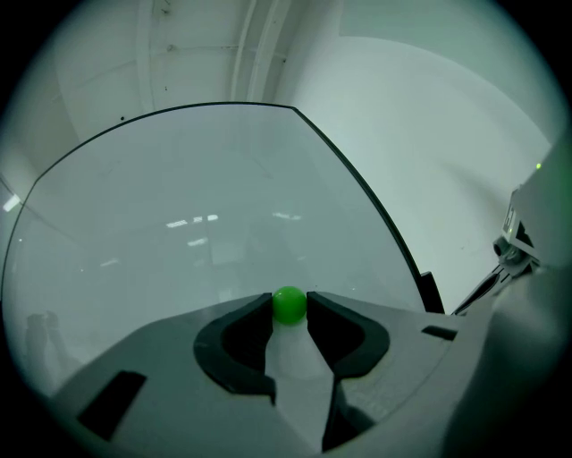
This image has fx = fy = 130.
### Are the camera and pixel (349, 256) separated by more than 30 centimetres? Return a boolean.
false

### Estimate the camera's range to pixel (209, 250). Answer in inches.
about 4.3 inches

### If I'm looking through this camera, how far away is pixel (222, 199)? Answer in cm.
about 13.6 centimetres

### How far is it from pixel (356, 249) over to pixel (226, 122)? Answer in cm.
about 33.0 centimetres

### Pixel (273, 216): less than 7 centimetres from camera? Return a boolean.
false

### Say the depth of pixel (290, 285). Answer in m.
about 0.110 metres

